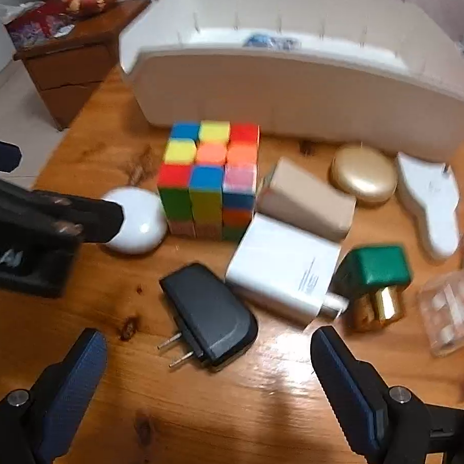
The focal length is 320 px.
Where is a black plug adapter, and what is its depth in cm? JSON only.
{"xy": [211, 316], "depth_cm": 16.3}
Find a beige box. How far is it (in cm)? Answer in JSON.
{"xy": [307, 198], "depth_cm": 17.2}
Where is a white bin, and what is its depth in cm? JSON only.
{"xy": [307, 101], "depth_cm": 20.4}
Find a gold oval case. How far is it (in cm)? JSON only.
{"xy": [363, 175], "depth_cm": 20.8}
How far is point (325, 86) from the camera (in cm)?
18.8
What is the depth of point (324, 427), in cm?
14.8
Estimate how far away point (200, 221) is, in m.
0.19
